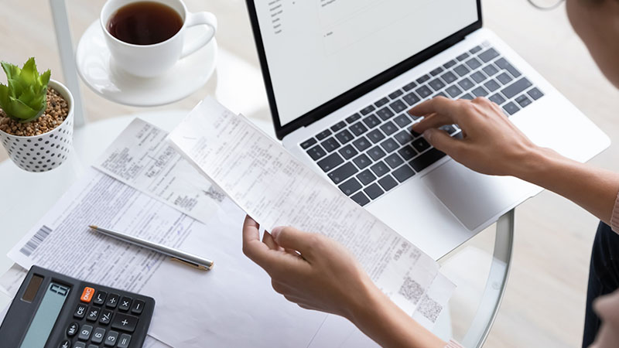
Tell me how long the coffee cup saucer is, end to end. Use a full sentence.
The maximum extent of the coffee cup saucer is roughly 136 mm.
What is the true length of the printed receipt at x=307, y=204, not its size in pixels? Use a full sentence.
The physical length of the printed receipt at x=307, y=204 comes to roughly 313 mm.
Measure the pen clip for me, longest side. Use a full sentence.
Along its longest axis, the pen clip measures 40 mm.
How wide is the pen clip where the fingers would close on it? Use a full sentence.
The real width of the pen clip is roughly 4 mm.
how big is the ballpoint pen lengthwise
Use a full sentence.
In real life, the ballpoint pen is about 128 mm long.
